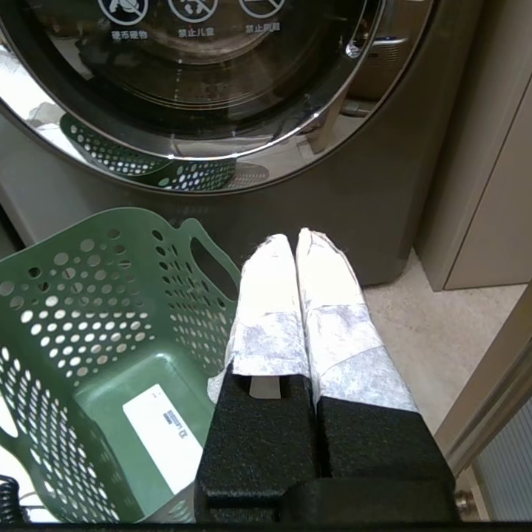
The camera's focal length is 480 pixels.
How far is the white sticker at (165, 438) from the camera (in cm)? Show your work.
Real span ≈ 6.7 cm
Endpoints: (147, 450), (186, 426)
Span in the image = √((186 - 147)² + (450 - 426)²) = 46 px
Distance from the camera = focal length × real span / span in the image = 480 × 6.7 / 46 = 69.9 cm
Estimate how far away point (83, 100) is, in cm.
55.6
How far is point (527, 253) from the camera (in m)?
0.802
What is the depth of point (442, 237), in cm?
80.5
